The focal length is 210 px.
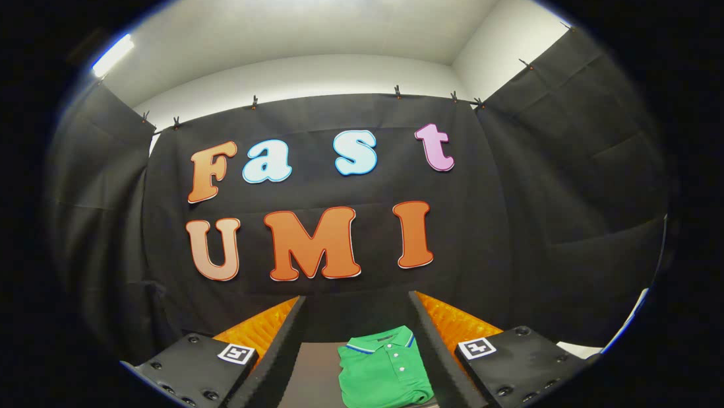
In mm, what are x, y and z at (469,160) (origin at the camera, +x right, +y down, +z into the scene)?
(613, -283, 1082)

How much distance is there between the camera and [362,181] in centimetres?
96.8

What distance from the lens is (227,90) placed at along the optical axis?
1.242 meters

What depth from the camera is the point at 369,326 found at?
81.5 cm

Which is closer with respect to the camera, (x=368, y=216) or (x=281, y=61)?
(x=368, y=216)

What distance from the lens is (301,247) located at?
861 mm

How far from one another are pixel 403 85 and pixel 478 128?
0.718 m

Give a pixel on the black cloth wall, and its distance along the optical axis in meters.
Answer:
(522, 228), 0.915 meters

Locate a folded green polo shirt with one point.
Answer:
[382,379]

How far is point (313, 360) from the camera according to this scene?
1.520ft

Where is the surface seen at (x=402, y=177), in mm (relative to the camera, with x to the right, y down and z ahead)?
(194, -142, 996)

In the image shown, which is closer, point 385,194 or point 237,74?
point 385,194

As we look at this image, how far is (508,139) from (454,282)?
0.983 meters

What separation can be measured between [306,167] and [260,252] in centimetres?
49.5

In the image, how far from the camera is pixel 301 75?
1327 millimetres

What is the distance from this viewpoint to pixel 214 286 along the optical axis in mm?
762

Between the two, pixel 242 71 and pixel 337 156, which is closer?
pixel 337 156

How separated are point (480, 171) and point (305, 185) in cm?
94.4

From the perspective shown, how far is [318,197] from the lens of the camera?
926 millimetres
